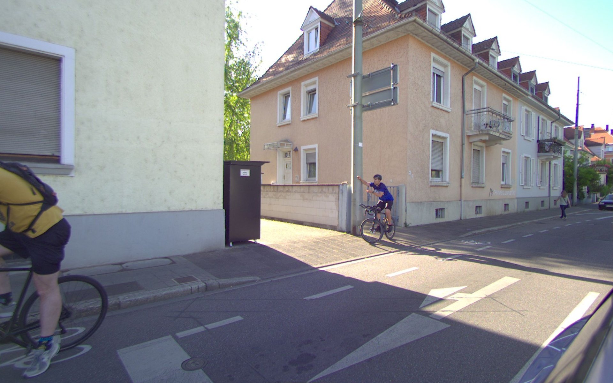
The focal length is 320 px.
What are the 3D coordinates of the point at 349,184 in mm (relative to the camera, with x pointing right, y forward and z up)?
(1478, 9925, 84)

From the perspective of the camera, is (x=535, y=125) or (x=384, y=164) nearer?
(x=384, y=164)

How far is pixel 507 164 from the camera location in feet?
64.9

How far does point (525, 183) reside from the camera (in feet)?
69.6

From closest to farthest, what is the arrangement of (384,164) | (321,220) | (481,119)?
(321,220), (384,164), (481,119)

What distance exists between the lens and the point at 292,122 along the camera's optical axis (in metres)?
17.6

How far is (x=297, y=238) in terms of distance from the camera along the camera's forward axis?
852 cm

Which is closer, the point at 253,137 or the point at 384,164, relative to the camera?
the point at 384,164

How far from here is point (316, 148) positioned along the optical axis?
16048mm

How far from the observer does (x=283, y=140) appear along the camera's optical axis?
17.1 meters

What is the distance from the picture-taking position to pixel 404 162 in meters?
12.2

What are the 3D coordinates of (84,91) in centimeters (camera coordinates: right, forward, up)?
(-379, 553, 162)

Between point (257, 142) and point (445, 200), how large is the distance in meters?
11.7

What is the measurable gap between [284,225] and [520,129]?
716 inches

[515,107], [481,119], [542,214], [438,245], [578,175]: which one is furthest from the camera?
[578,175]

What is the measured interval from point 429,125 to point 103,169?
1178cm

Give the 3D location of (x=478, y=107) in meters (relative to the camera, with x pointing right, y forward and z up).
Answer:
(8.36, 15.02, 3.66)

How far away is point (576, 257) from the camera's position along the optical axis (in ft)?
23.4

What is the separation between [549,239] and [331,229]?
22.2ft

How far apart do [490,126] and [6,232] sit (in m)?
19.6

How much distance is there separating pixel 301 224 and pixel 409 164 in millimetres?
4762

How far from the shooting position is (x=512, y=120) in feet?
64.3
